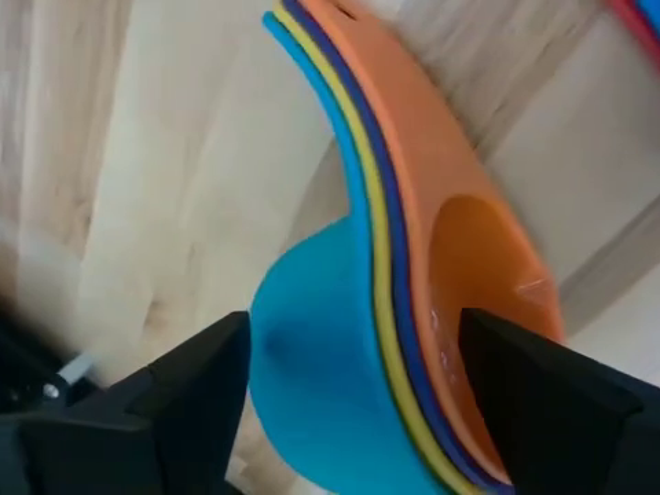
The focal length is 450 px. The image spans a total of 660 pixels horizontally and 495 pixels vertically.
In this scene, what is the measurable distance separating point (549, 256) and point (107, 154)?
0.622ft

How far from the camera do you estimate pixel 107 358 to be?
285 mm

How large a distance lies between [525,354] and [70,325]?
293mm

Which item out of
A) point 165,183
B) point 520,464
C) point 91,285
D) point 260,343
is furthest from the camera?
point 91,285

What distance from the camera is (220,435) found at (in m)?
0.083

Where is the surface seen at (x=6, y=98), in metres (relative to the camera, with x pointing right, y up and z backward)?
(-0.163, 0.075, -0.216)

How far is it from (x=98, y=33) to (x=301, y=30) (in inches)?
4.76

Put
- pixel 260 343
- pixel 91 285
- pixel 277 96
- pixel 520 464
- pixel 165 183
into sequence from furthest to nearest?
1. pixel 91 285
2. pixel 165 183
3. pixel 277 96
4. pixel 260 343
5. pixel 520 464

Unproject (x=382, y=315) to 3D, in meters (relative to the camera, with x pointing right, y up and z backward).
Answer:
(0.011, -0.014, -0.090)

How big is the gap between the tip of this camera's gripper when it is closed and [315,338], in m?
0.011

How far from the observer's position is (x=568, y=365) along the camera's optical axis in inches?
2.96

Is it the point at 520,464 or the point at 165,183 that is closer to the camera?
the point at 520,464

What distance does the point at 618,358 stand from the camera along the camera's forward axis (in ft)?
0.497

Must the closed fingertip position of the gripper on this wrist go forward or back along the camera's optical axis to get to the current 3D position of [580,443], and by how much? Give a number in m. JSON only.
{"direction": "back", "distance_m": 0.043}

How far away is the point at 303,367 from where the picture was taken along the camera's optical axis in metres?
0.106

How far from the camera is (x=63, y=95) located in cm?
19.9

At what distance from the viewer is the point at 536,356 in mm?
79

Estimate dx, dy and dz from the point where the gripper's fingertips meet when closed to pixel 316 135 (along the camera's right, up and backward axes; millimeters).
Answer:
(-10, 60, -48)

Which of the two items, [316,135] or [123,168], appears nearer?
[316,135]

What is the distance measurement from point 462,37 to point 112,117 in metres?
0.149

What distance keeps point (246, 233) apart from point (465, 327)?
0.113 m

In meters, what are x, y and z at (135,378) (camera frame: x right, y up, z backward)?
(-0.031, -0.021, -0.069)

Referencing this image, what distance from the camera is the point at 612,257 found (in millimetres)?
138

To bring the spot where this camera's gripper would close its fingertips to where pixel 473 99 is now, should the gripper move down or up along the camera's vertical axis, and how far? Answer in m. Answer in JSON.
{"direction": "up", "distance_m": 0.064}

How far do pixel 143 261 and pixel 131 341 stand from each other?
67mm

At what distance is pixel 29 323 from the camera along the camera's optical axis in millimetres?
309
